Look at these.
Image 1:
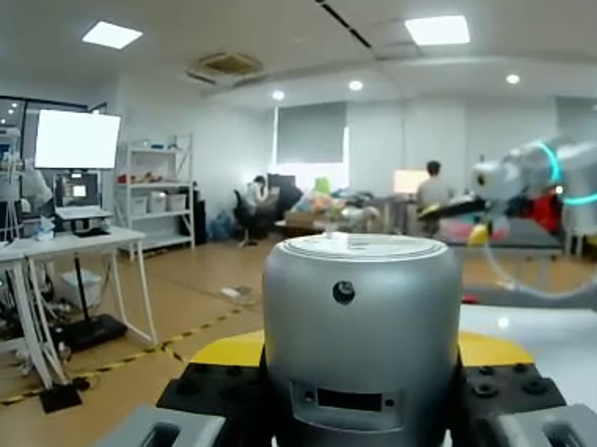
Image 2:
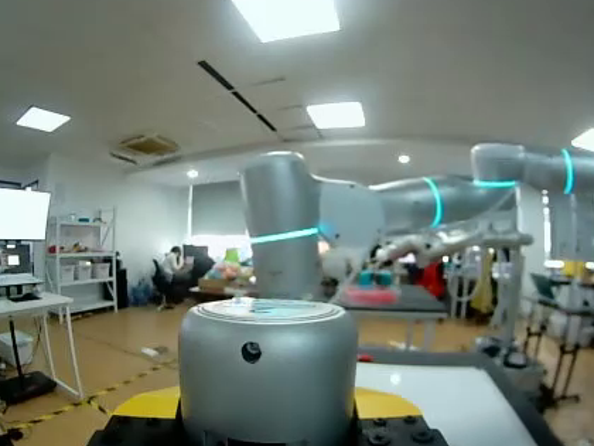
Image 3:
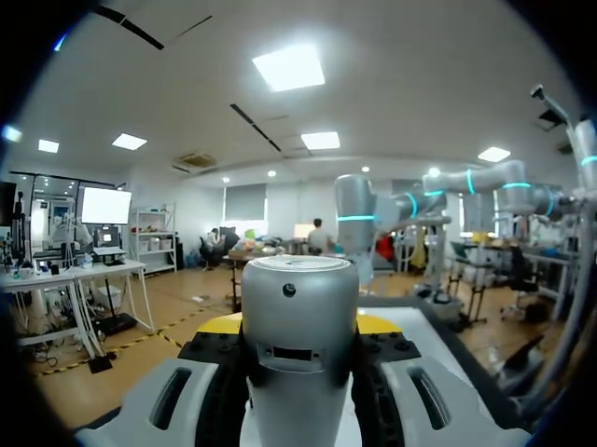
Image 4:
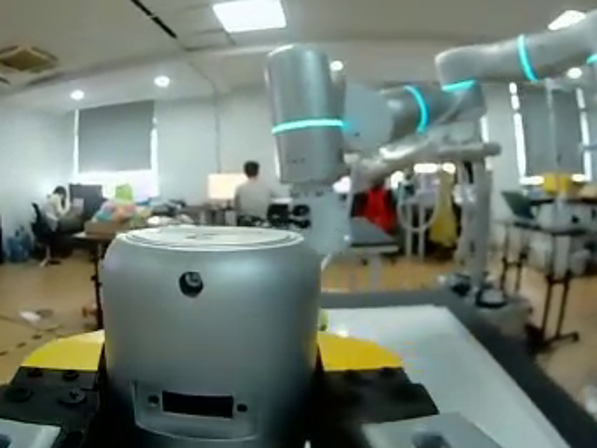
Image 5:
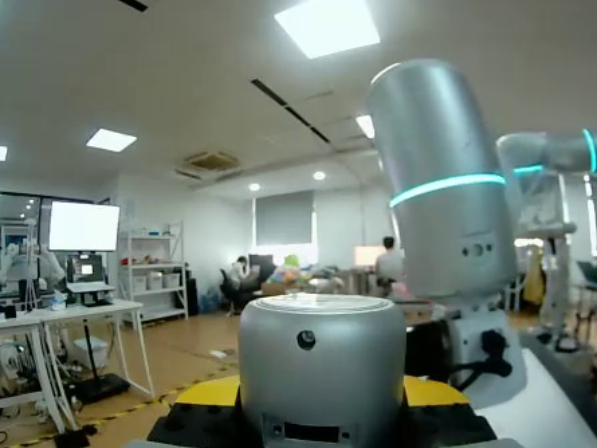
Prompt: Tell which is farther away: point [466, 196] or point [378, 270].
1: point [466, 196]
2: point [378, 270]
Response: 2

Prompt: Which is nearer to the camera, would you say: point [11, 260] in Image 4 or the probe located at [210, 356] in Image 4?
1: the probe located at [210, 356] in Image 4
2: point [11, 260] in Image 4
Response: 1

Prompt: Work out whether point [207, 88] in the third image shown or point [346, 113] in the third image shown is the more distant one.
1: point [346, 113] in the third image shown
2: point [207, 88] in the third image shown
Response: 1

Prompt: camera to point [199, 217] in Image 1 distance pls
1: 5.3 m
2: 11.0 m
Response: 1

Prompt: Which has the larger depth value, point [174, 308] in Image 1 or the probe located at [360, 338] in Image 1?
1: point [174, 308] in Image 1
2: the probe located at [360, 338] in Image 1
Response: 1

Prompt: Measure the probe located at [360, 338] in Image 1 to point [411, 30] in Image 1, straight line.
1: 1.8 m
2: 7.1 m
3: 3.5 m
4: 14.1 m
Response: 3

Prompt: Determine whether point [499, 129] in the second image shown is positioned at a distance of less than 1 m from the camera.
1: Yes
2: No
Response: 2

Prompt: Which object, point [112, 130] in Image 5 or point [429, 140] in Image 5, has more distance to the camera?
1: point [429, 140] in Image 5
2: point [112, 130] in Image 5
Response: 2

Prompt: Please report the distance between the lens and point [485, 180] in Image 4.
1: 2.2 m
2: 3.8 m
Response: 1

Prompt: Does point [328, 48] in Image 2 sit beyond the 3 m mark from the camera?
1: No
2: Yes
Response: 1

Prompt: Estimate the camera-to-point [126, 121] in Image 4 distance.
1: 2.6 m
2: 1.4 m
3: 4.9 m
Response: 3

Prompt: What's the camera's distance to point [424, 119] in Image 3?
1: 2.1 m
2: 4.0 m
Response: 1

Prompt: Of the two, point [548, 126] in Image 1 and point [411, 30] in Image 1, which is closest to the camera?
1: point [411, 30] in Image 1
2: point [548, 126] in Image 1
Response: 1

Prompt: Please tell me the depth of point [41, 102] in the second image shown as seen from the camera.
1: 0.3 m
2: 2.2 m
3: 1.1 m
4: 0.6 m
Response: 2

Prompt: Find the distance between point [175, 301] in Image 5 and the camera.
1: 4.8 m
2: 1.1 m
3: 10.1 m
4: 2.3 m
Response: 1

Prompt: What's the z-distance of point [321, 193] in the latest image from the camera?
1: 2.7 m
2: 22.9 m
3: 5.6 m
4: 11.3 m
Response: 3

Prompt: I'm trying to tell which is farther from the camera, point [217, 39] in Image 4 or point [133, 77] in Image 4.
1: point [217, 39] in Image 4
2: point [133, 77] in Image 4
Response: 2

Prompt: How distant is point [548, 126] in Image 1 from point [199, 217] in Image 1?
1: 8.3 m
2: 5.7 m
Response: 2

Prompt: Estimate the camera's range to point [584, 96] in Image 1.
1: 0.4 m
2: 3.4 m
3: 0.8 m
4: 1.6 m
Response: 2

